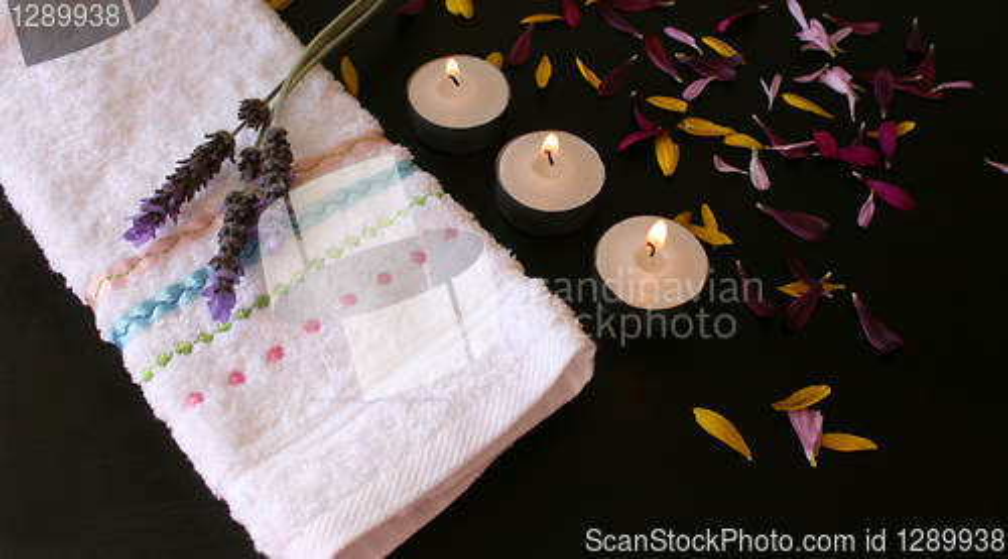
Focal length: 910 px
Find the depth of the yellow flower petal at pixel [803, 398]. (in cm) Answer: 30.1 centimetres
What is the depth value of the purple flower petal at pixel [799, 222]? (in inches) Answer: 13.1 inches
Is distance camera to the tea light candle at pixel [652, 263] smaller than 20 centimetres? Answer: nope
